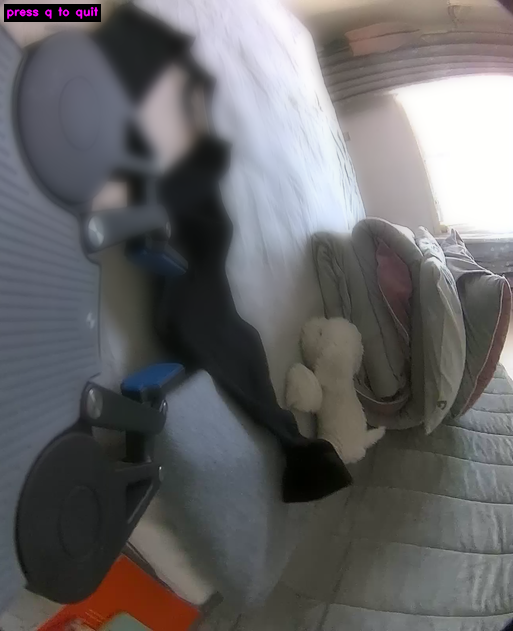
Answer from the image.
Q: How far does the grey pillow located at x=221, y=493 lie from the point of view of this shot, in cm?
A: Roughly 18.2cm.
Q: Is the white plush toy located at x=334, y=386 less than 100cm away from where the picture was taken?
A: Yes.
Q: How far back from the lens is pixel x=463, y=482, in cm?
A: Roughly 43.7cm.
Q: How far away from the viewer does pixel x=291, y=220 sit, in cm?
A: Roughly 56.7cm.
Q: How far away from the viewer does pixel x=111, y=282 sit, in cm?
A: Roughly 23.9cm.
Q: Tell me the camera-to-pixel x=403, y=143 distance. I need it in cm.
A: Roughly 187.0cm.
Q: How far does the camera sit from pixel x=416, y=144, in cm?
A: Roughly 181.8cm.
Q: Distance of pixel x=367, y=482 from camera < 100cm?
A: Yes.
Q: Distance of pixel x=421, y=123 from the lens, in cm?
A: Roughly 178.2cm.
